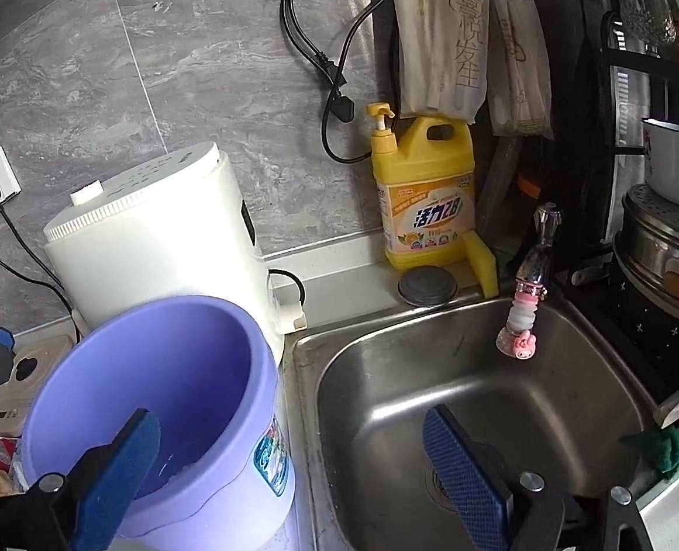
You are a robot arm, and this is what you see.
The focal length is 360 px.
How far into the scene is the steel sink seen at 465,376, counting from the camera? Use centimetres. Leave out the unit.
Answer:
51.3
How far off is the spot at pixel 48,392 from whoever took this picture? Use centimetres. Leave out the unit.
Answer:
19.9
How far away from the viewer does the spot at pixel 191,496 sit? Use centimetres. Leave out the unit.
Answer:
13.2
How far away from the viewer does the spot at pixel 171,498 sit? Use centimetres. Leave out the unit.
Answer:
12.7
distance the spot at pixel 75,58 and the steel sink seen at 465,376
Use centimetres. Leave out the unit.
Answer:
73.8
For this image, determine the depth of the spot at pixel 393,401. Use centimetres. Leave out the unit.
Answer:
49.6
